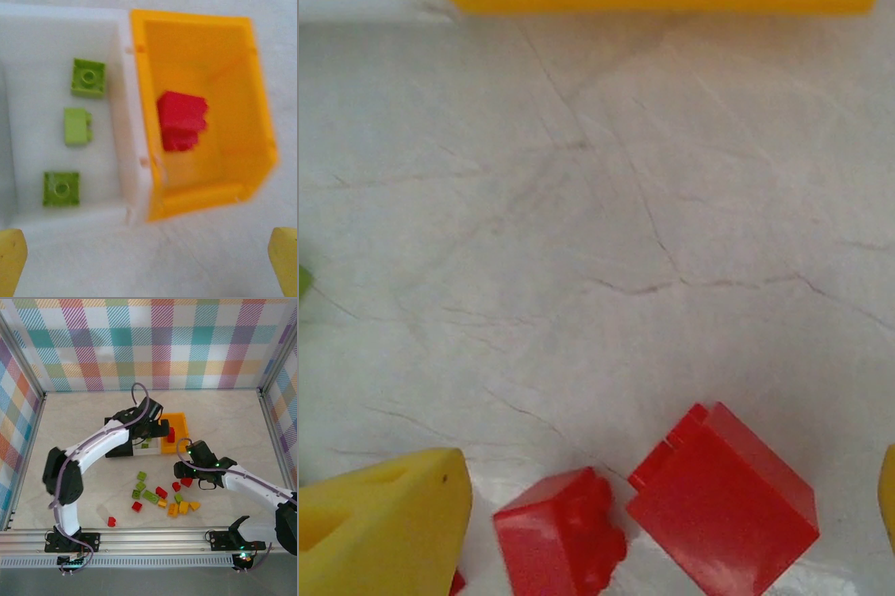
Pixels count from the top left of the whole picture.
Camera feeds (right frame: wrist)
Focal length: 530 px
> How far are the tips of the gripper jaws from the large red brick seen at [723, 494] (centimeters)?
Right now, the large red brick seen at [723, 494] is 4.6 centimeters from the gripper tips.
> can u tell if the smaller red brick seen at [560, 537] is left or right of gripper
The lateral correction needed for the smaller red brick seen at [560, 537] is to the left.
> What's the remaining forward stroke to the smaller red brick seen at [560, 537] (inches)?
The remaining forward travel before the fingers are even with the smaller red brick seen at [560, 537] is 1.1 inches.
